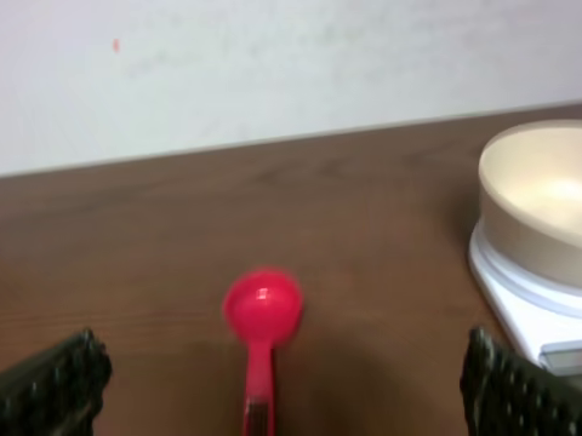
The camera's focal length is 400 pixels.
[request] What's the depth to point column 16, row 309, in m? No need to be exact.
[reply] 0.39 m
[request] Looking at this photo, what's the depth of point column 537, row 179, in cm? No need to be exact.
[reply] 37 cm
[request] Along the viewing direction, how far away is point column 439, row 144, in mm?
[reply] 540 mm
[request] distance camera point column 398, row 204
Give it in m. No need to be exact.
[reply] 0.45 m
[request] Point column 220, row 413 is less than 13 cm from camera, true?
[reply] No
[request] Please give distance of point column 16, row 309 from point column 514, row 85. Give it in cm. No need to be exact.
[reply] 69 cm
